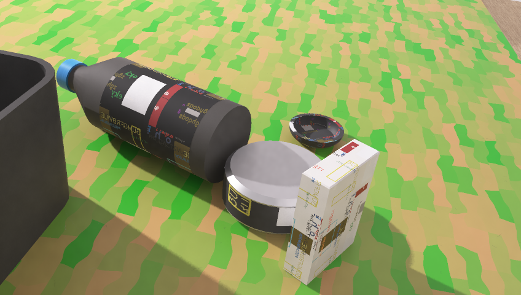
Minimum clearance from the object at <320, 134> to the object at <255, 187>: 45 mm
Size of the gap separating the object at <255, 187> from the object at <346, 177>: 10 mm
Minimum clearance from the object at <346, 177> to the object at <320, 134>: 106 mm
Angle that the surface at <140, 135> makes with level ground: 86°
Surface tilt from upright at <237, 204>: 0°
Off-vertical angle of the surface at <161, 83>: 83°
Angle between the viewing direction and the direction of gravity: 56°
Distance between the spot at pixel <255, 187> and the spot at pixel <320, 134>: 155 mm
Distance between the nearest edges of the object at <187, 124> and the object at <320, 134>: 59 mm
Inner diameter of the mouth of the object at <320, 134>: 47 mm
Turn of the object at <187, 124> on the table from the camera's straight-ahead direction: 63°
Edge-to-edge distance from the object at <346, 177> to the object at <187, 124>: 94 mm
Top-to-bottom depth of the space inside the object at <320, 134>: 9 mm
